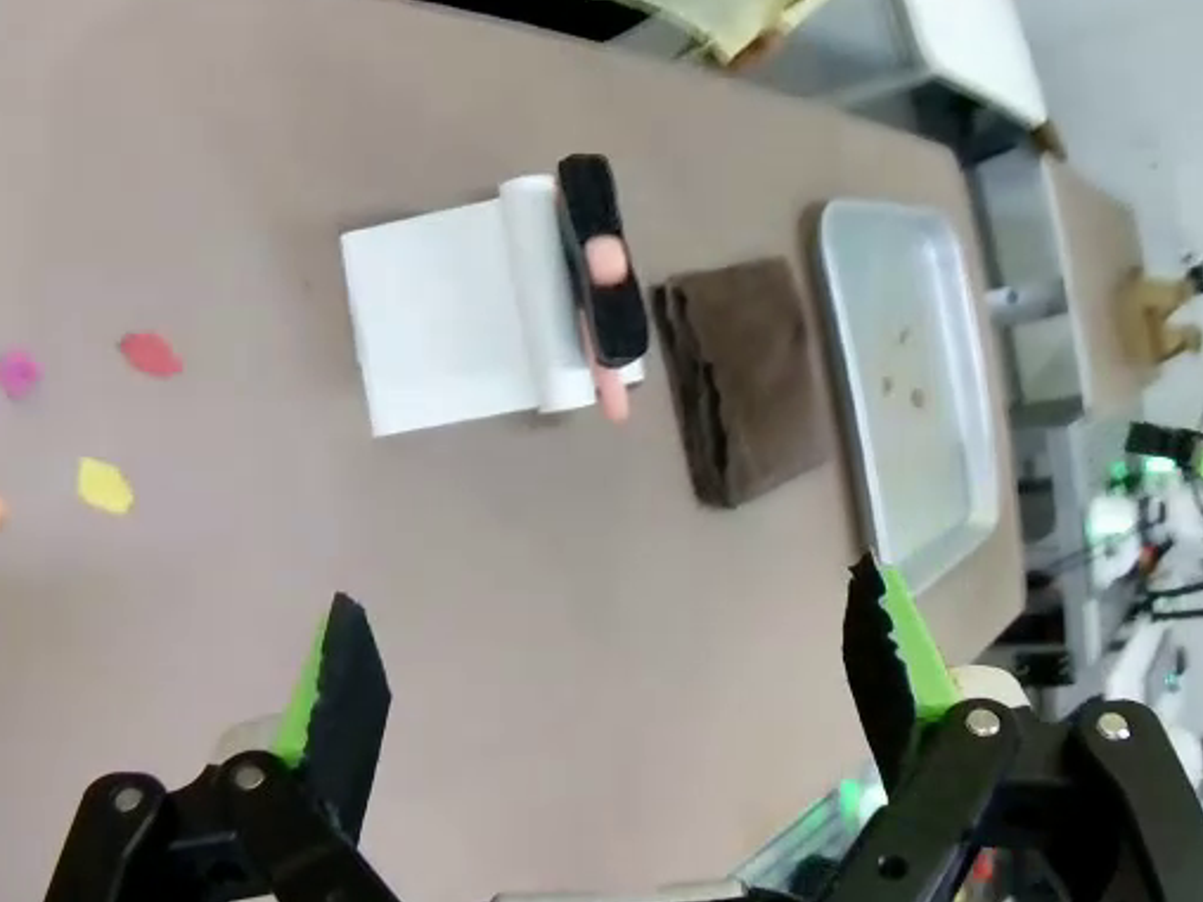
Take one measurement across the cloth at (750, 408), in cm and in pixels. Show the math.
Physical span ≈ 16.4 cm
Opposite edges: (719, 271), (769, 491)
Span in pixels = √((769 − 719)² + (491 − 271)²) = 226 px
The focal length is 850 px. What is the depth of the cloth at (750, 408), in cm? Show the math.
Depth = focal length × physical span ÷ span in pixels = 850 × 16.4 ÷ 226 = 61.7 cm
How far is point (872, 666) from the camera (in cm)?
12.0
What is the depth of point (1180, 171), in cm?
290.3
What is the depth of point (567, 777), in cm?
46.1
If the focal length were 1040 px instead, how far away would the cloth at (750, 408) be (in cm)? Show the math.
Depth = focal length × physical span ÷ span in pixels = 1040 × 16.4 ÷ 226 = 75.5 cm
